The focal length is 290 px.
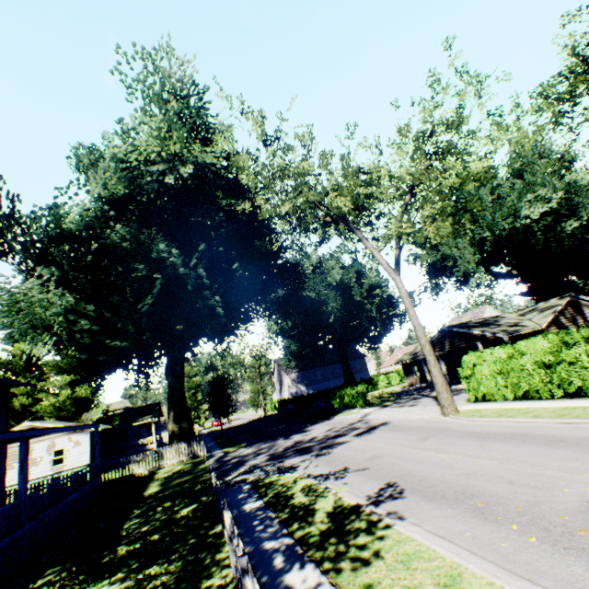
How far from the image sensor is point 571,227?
27875mm

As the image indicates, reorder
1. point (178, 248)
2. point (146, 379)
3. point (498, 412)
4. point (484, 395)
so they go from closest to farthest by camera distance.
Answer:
point (498, 412)
point (484, 395)
point (178, 248)
point (146, 379)

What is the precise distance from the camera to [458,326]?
28172mm

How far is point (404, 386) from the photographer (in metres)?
46.3

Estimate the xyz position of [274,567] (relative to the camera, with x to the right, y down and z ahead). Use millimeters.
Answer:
(-422, 5820, 6281)

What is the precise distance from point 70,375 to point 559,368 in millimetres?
46916

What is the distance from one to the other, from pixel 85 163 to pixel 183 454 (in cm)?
2626

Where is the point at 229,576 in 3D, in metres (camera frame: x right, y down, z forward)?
(-1.44, 6.26, 6.54)

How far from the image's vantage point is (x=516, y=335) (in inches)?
1094

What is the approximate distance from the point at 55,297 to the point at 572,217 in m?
46.8

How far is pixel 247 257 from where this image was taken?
30.7 meters

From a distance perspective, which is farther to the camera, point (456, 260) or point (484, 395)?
point (456, 260)

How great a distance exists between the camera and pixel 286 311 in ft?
138

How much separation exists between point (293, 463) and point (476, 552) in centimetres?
1104

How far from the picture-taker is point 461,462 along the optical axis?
9.70 metres

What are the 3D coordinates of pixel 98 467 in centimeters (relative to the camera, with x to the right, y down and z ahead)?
(-1314, 1154, 1969)

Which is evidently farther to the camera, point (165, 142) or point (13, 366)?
point (13, 366)

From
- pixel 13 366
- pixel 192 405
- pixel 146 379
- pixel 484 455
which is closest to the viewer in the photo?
pixel 484 455

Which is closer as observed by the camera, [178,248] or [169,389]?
[178,248]

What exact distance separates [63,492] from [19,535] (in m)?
4.48

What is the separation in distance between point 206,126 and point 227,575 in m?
28.3

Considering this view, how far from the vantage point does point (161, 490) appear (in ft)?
53.9

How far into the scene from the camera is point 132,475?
23.4m
